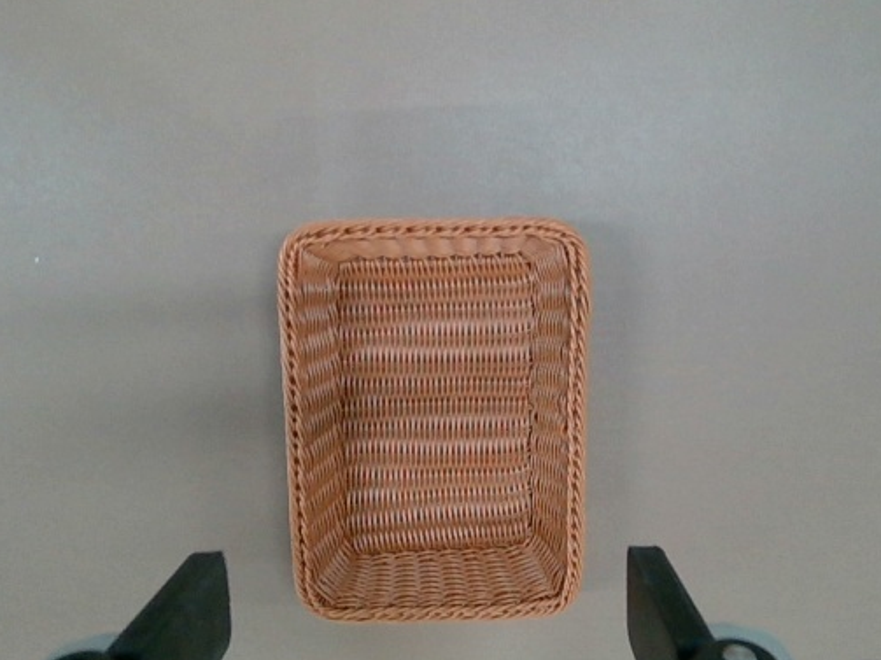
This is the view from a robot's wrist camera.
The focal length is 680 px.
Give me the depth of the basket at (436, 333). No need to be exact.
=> 59cm or so.
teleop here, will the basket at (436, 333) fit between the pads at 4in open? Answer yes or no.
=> no
